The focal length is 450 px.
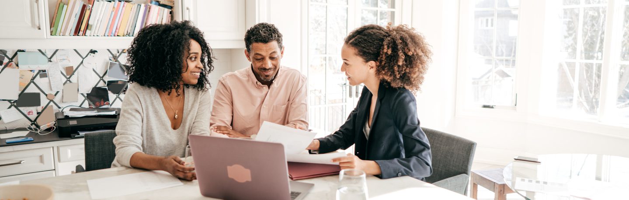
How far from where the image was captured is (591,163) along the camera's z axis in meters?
2.41

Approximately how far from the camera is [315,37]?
11.7 feet

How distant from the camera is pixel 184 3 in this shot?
2.97 m

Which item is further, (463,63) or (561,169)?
(463,63)

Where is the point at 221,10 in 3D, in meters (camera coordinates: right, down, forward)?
(-0.65, -0.63, 3.15)

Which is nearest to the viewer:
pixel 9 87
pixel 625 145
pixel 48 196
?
pixel 48 196

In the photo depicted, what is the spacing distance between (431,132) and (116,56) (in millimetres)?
2310

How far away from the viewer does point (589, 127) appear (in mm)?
3736

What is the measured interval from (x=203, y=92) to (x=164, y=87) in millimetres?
185

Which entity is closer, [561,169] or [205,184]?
[205,184]

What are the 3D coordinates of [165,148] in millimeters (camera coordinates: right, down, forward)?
(-628, 203, 1895)

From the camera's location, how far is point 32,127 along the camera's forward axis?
9.76 feet

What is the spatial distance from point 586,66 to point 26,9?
417 cm

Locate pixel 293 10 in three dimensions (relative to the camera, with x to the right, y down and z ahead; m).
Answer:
(-0.16, -0.67, 3.35)

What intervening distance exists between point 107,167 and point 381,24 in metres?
2.74

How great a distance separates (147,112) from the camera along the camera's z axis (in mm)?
1865

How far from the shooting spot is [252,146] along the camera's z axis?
1.18 metres

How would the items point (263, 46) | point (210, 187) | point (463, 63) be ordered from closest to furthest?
point (210, 187), point (263, 46), point (463, 63)

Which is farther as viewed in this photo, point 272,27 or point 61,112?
point 61,112

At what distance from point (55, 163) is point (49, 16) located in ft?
2.94

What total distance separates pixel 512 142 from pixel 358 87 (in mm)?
1594

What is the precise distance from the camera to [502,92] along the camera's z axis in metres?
4.29

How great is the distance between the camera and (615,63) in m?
3.60
